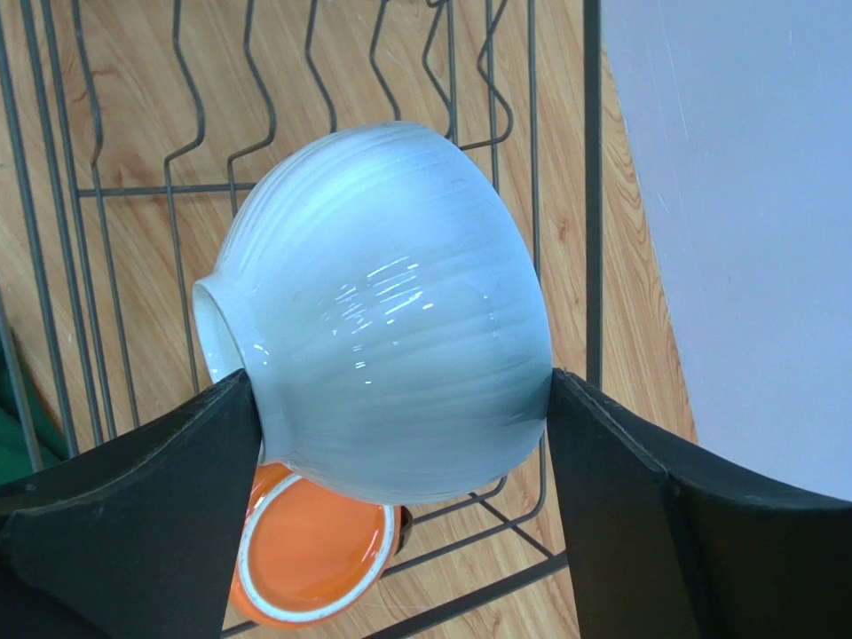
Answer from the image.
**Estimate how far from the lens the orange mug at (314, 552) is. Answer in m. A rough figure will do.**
Close to 0.24 m.

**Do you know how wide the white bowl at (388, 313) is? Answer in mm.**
72 mm wide.

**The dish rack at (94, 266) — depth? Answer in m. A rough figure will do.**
0.28 m or so.

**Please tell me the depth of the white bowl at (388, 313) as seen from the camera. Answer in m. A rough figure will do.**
I'd say 0.13 m.

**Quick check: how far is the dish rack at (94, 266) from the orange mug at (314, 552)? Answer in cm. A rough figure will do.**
Just about 17 cm.

